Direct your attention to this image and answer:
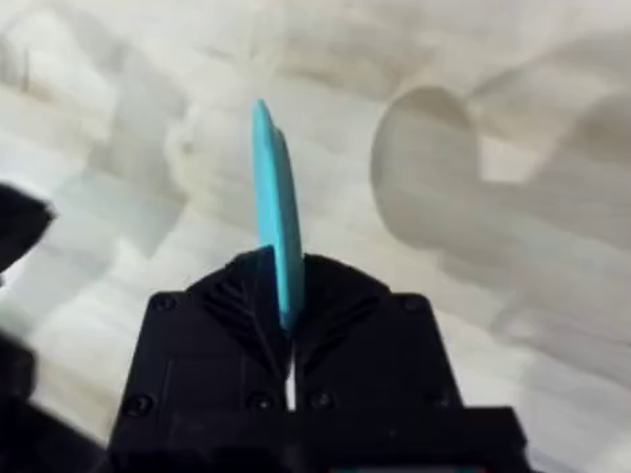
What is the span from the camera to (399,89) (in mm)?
366

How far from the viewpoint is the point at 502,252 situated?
0.372 meters

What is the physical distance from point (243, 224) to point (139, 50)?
181mm

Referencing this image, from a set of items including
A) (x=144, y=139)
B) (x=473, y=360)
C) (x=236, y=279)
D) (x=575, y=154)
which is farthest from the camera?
(x=144, y=139)

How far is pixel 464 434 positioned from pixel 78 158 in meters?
0.477

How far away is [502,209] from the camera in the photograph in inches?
14.36

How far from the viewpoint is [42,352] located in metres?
0.561

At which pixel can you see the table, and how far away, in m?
(549, 116), 0.340 m

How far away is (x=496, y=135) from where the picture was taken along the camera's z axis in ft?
1.160

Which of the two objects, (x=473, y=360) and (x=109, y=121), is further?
(x=109, y=121)

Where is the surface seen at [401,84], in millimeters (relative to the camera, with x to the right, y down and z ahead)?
(62, -112, 365)

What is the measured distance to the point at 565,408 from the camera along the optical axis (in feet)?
1.269

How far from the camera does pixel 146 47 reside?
426 millimetres

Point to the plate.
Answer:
(277, 210)

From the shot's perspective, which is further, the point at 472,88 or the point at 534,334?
the point at 534,334

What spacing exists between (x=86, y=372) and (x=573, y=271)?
0.494m

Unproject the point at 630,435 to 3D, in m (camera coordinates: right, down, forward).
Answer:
(0.229, 0.146, 0.377)

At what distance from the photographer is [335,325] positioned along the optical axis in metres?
0.143

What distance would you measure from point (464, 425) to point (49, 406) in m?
0.612
